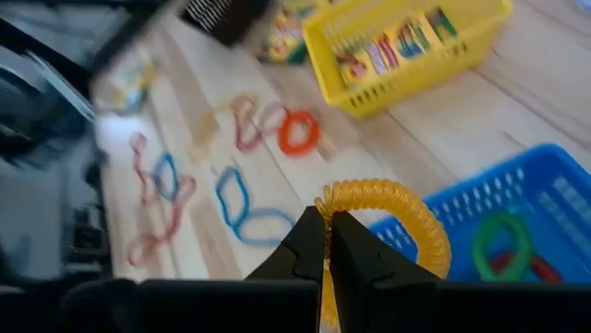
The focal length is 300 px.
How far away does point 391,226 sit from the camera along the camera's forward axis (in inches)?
8.03

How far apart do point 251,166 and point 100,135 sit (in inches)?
15.07

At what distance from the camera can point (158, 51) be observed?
57.4 cm

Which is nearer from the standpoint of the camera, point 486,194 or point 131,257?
point 486,194

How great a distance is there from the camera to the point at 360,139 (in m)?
0.301

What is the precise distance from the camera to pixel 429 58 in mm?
244

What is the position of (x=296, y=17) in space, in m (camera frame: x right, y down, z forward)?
(0.001, -0.202, 0.401)

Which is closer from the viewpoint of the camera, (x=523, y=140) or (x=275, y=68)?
(x=523, y=140)

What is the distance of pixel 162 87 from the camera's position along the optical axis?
0.519 metres

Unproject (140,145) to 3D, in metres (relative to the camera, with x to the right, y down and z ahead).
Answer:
(-0.252, -0.036, 0.485)

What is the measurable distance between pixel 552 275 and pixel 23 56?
0.836m

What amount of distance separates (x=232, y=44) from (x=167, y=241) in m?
0.297

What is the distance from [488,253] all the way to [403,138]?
0.387ft

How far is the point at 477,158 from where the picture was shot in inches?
9.59

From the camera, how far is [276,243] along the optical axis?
30.3 cm

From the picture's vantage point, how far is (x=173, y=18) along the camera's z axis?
1.958 feet

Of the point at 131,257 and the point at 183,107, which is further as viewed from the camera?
the point at 183,107
